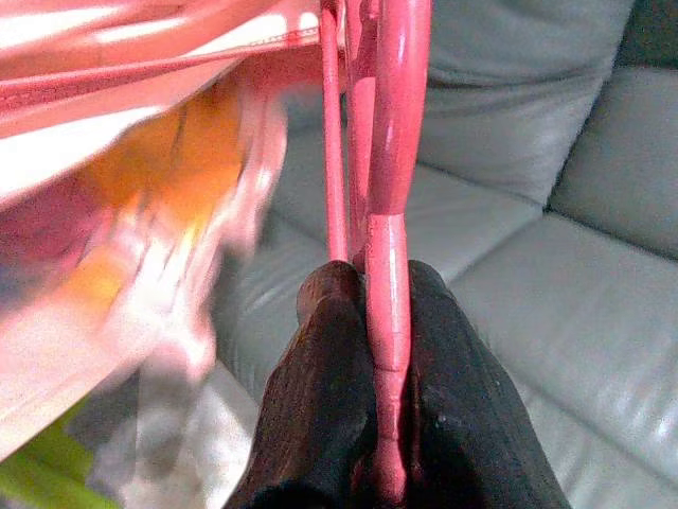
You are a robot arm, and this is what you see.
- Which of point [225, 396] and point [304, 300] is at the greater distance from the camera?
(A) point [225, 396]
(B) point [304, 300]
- A
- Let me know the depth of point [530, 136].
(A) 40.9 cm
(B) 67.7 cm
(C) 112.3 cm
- B
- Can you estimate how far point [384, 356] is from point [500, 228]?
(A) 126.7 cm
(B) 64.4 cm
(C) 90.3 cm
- B
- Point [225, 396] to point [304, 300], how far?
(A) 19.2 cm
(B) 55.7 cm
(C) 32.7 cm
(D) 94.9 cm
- D
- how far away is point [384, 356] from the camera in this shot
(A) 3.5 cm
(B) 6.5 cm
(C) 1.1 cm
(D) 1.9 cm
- B
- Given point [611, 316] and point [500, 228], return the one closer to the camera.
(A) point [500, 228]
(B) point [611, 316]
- B
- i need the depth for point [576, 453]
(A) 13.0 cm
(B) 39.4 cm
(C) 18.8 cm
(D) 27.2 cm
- B
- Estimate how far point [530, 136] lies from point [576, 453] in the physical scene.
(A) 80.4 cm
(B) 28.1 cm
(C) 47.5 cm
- C
